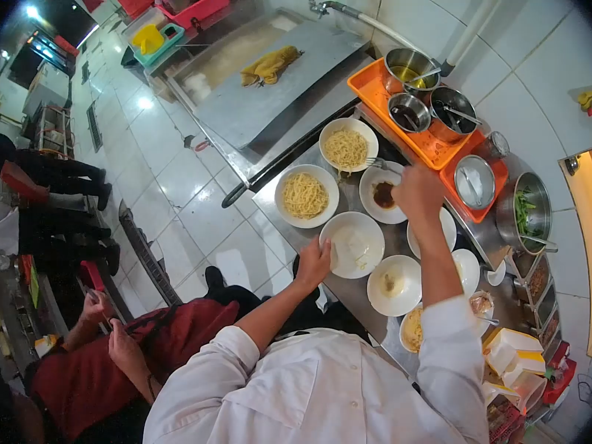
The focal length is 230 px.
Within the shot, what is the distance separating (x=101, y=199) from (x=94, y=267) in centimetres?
69.2

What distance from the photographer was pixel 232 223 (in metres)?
1.513

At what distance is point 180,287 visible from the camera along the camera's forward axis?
4.836ft

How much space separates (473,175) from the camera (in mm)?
448

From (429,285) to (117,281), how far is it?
2152 mm

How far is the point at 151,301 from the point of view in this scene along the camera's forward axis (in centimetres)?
143.0

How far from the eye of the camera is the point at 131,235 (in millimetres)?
1554

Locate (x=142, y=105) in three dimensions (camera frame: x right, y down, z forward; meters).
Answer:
(-1.609, -1.208, 1.749)

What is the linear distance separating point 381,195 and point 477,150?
31.7 centimetres

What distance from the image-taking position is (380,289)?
56.2cm

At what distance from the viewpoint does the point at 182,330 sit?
56.9 cm

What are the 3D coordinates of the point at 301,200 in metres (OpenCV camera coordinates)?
(0.013, -0.053, 0.565)

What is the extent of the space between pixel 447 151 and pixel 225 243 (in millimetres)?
1380

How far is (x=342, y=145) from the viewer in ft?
1.867

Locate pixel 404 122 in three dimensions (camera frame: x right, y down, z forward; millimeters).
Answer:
(278, -257, 500)

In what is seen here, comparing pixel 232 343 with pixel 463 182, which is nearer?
pixel 232 343

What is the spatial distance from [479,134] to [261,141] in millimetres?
622

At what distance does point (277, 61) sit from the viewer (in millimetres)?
552

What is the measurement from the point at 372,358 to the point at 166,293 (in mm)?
1609

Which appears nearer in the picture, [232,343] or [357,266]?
[232,343]
